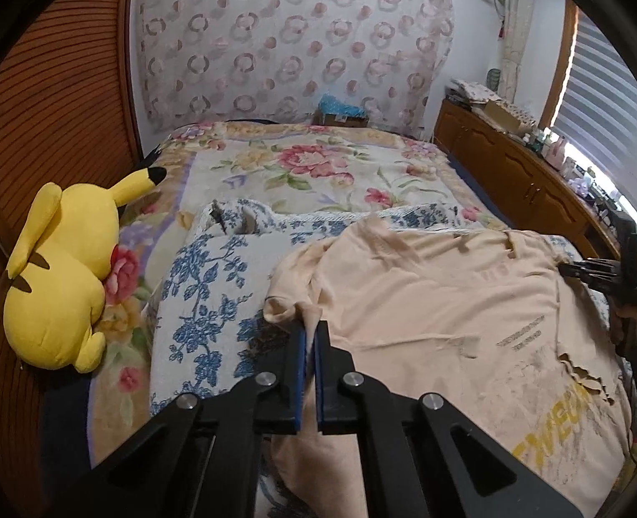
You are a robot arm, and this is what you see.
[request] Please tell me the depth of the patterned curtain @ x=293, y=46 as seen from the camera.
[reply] Looks like 1.282 m.
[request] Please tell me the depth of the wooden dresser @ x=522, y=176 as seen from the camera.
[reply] Looks like 1.123 m.
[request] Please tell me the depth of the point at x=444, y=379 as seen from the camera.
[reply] Looks like 0.150 m.
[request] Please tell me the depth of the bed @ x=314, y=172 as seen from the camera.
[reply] Looks like 0.852 m.
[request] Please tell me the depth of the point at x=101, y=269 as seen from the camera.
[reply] Looks like 0.344 m.
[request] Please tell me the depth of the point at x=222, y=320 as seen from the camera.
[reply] Looks like 0.164 m.
